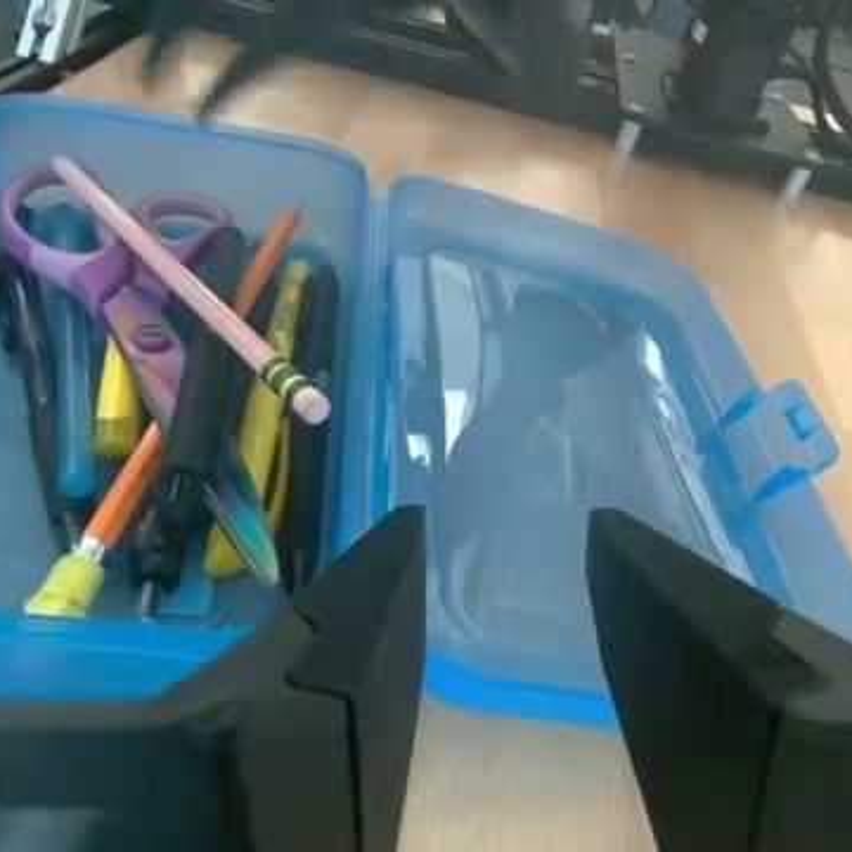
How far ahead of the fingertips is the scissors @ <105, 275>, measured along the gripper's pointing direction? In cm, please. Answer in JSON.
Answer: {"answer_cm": 13.1}
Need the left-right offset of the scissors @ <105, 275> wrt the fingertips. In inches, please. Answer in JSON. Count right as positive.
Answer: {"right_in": -4.4}
